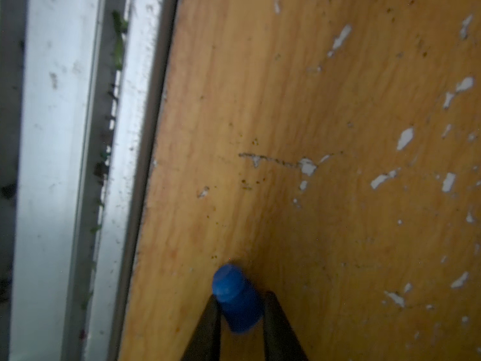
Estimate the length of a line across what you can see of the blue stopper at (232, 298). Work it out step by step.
Physical size ≈ 1.5 cm
Edges: (220, 305), (254, 288)
Size in pixels = √((254 − 220)² + (305 − 288)²) = 38 px
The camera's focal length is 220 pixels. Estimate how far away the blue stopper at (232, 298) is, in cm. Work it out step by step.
Distance = focal length × physical size / size in pixels = 220 × 1.5 / 38 = 8.7 cm
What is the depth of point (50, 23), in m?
0.071
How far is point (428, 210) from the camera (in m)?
0.097
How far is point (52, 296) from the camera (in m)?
0.090
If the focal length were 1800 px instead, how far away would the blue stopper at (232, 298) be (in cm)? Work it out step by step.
Distance = focal length × physical size / size in pixels = 1800 × 1.5 / 38 = 71.1 cm
